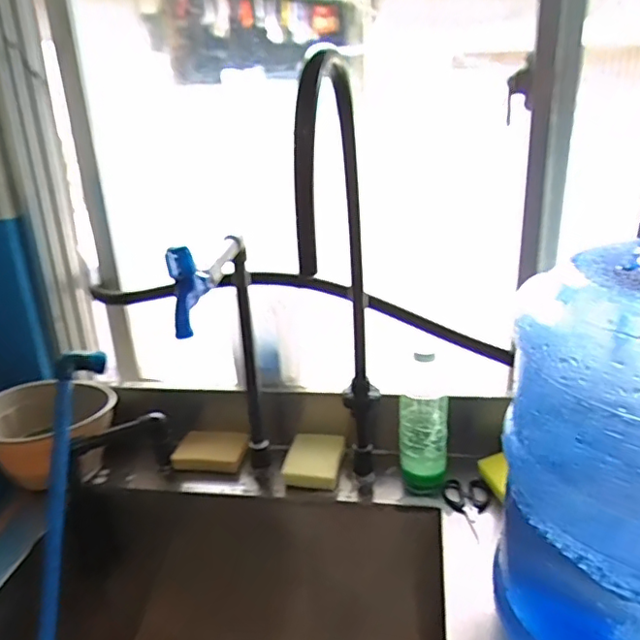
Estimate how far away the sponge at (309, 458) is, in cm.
84.8
